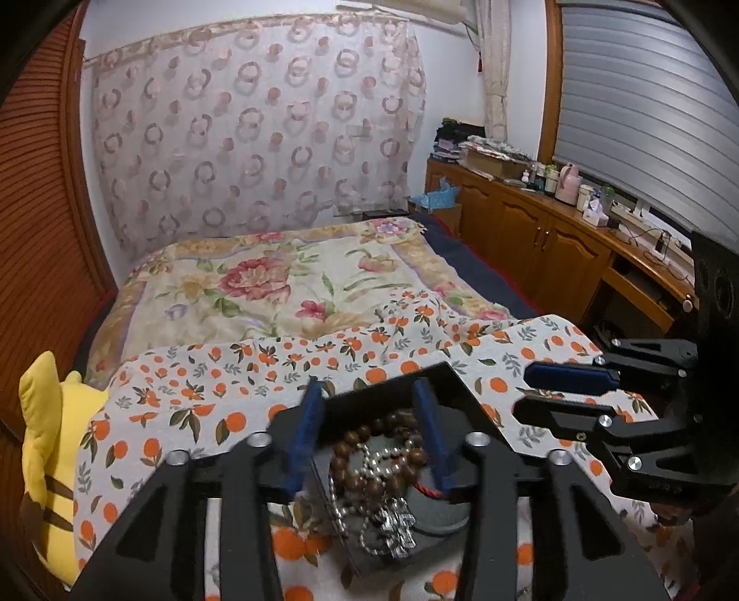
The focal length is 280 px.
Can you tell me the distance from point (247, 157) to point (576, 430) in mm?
1951

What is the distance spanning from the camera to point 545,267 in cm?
126.4

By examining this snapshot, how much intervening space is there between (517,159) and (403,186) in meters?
0.894

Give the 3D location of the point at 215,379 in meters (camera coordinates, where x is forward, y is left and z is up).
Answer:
(0.491, 0.301, -0.127)

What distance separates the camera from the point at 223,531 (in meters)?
0.042

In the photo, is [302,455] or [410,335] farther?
[410,335]

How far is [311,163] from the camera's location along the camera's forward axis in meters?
1.683

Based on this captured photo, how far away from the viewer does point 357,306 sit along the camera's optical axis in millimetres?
829

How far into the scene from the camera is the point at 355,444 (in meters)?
0.215

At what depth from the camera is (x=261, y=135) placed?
1439 mm

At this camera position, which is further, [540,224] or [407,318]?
[540,224]

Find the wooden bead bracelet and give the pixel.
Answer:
(365, 446)

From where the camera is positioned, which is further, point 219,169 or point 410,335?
point 219,169

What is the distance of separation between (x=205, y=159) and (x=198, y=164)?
0.051m

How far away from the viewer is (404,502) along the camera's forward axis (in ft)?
0.569

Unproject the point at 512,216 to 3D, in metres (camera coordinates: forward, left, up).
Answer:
(1.386, -0.808, 0.555)

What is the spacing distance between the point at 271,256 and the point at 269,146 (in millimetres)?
987

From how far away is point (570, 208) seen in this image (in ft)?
3.958

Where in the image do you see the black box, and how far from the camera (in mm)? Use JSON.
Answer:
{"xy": [444, 377], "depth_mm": 227}
